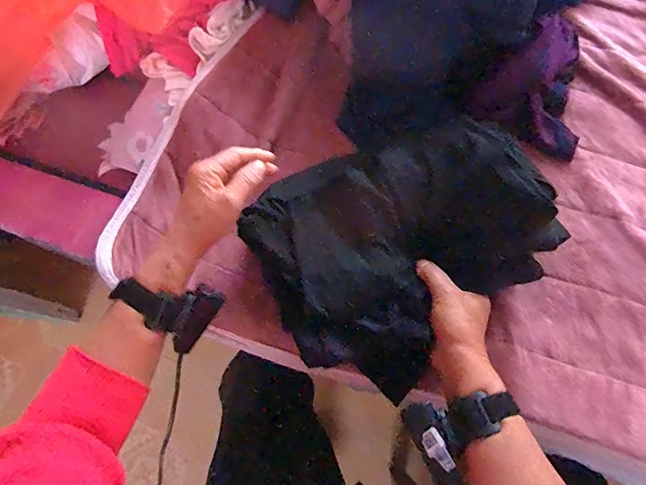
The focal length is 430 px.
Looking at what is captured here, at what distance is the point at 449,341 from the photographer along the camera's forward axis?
1.413 feet

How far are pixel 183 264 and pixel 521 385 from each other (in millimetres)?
391

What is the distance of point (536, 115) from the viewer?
1.848 feet

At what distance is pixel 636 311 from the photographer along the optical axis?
52.0 cm

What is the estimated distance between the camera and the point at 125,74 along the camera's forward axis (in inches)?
26.92

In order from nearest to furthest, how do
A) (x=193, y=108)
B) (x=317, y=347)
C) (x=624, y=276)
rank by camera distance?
(x=317, y=347) → (x=624, y=276) → (x=193, y=108)

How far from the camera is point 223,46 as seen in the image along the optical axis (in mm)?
617

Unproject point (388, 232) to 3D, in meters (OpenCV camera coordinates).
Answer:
(0.073, -0.013, 0.484)

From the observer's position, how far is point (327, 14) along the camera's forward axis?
1.911ft

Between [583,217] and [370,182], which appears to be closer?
[370,182]

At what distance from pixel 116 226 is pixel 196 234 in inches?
8.19

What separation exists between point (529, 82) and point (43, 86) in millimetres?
686

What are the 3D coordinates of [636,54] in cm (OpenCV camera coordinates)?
(46.8, -28.2, 64.3)

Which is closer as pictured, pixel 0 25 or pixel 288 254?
pixel 288 254

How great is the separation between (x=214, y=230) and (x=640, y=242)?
20.01 inches

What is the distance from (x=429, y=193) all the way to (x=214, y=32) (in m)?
0.41

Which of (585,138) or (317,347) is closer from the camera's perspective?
(317,347)

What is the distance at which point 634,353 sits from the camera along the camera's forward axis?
509mm

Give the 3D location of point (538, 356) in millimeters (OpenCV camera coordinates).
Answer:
(247, 130, 511)

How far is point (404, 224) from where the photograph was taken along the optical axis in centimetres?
48.4

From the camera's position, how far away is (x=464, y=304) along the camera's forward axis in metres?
0.45

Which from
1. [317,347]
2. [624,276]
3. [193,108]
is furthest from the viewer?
[193,108]

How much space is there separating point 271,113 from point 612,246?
468 mm
